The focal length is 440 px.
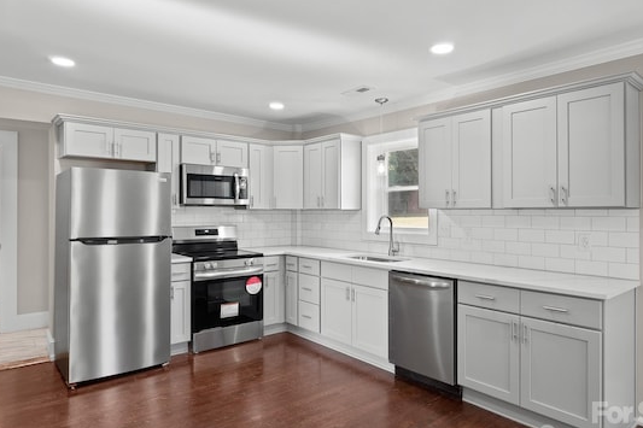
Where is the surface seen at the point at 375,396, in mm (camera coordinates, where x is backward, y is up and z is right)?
(-3270, -1364, 408)

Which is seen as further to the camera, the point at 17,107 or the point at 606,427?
the point at 17,107

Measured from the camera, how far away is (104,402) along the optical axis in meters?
3.19

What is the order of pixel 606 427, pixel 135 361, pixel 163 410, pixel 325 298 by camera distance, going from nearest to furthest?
pixel 606 427
pixel 163 410
pixel 135 361
pixel 325 298

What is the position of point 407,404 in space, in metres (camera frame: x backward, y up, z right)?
(-3.12, -1.36, 0.61)

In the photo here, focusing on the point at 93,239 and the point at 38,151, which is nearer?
the point at 93,239

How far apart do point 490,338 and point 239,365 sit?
7.11ft

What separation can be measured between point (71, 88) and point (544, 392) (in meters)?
4.57

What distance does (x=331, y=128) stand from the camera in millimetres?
5459

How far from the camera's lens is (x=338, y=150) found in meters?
4.84

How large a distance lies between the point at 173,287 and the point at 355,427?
7.24 ft

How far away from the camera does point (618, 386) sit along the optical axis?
2593 millimetres

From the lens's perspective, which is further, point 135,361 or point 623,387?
point 135,361

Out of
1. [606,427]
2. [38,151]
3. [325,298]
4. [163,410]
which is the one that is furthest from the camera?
[38,151]

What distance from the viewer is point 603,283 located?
2.73 metres

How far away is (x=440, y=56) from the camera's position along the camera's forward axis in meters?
3.23

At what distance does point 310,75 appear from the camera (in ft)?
12.2

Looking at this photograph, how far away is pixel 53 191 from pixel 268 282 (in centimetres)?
225

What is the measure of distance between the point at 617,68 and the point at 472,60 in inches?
38.1

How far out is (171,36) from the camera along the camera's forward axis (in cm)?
290

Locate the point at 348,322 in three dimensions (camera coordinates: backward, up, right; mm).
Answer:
(-4122, -1023, 252)

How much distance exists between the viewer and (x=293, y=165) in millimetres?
5311

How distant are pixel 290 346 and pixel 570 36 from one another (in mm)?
3577
